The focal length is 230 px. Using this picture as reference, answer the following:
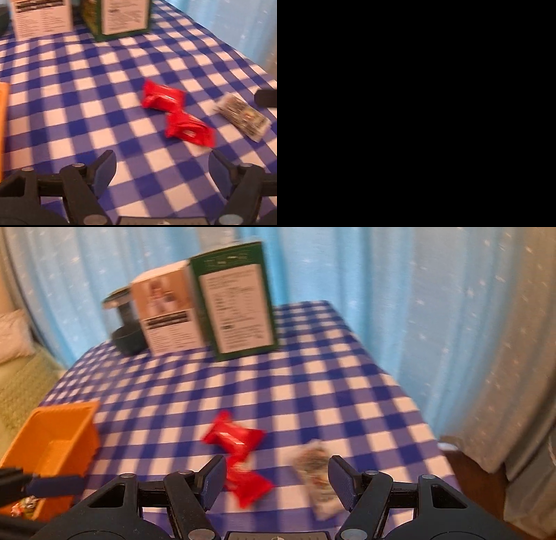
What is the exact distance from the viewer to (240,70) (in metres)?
0.415

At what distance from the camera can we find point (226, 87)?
1.244ft

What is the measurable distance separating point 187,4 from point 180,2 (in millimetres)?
28

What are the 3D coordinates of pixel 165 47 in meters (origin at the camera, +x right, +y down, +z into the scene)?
(0.052, -0.131, 0.450)

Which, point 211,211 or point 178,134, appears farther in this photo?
point 178,134

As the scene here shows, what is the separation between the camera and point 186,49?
1.468 ft

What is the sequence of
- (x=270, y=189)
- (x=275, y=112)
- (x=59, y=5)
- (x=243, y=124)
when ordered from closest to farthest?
(x=270, y=189), (x=243, y=124), (x=275, y=112), (x=59, y=5)

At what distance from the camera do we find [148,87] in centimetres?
33.0

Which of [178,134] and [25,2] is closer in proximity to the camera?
[178,134]

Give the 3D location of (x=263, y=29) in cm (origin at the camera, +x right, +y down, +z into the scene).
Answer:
(54.1, -36.3, 86.2)

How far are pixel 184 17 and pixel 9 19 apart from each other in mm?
451

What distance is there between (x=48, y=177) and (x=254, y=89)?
38.4 cm

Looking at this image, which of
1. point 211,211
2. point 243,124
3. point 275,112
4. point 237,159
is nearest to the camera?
point 211,211

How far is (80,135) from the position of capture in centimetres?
29.6

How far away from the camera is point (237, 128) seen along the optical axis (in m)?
0.315

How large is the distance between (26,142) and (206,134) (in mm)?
237

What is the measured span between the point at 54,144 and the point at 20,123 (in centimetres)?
6.8

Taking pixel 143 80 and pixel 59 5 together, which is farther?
pixel 59 5

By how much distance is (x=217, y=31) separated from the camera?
0.847 metres

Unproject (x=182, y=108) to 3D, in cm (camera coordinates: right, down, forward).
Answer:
(6.4, -0.6, 32.9)

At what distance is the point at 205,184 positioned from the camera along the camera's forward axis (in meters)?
0.255

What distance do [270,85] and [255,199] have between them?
39.4 cm

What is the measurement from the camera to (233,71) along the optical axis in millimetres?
412
